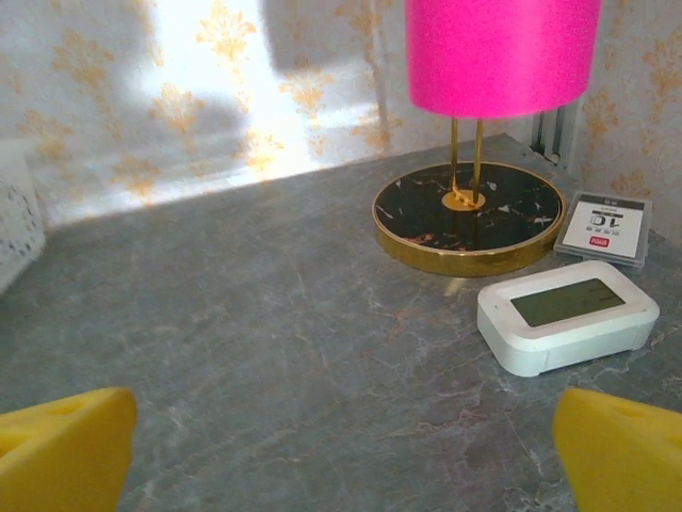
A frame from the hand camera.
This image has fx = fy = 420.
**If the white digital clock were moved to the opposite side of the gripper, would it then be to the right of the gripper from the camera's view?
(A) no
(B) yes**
A

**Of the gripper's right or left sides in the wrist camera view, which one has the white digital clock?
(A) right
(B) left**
A

